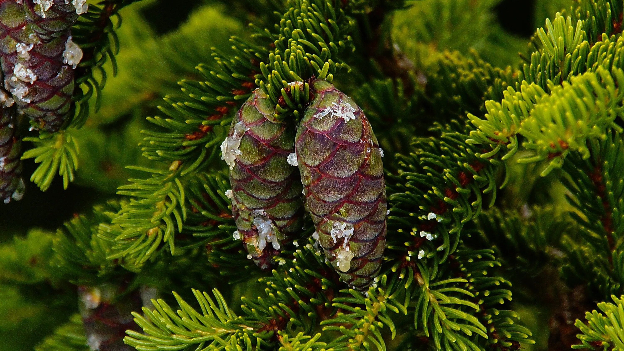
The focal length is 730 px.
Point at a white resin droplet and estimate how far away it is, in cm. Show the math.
Location: (233, 145)
Edges: (226, 163), (241, 121)
Apparent size = sqrt((241 - 226)^2 + (163 - 121)^2) = 45 px
Physical size ≈ 1.1 cm
Depth = focal length * physical size / apparent size = 730 * 1.1 / 45 = 17.8 cm
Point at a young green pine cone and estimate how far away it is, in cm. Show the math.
Location: (344, 183)
Edges: (321, 80), (362, 288)
Apparent size = sqrt((362 - 321)^2 + (288 - 80)^2) = 212 px
Physical size ≈ 5.4 cm
Depth = focal length * physical size / apparent size = 730 * 5.4 / 212 = 18.6 cm
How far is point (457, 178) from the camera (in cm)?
20.2
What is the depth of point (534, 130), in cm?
16.7
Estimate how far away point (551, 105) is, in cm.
16.6
